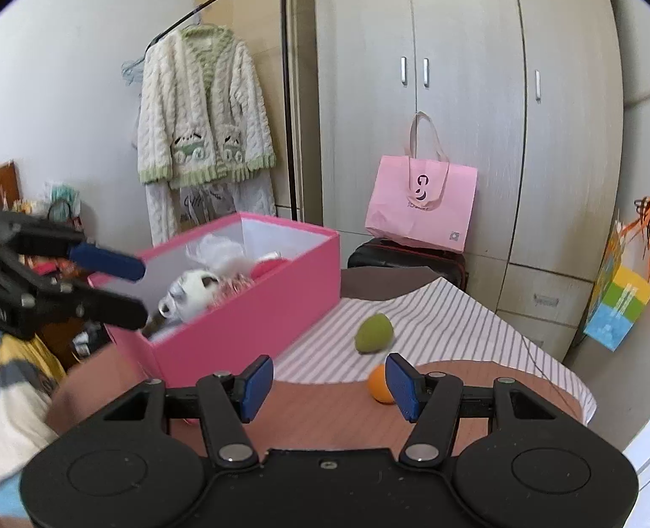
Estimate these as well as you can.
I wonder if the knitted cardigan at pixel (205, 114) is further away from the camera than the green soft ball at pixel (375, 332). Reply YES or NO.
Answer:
YES.
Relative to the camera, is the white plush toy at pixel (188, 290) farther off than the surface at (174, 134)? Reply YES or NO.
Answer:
NO.
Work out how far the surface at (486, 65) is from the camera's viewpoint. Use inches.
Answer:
28.4 inches.
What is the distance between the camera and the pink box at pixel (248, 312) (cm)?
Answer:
30.4 centimeters.
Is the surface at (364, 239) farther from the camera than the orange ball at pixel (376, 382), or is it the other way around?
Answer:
The surface at (364, 239).
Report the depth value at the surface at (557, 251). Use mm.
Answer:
827 millimeters.
